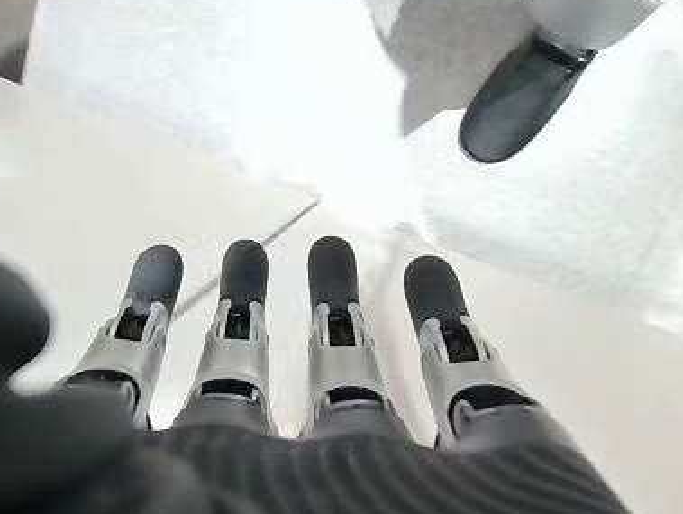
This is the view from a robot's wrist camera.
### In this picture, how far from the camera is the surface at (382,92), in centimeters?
56.1 cm

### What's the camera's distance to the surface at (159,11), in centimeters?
56.8 cm

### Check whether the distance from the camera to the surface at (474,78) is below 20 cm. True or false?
false

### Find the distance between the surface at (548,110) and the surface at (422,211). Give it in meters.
0.136 m

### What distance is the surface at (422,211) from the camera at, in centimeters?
57.1 cm

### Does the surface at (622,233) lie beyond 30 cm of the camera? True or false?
true

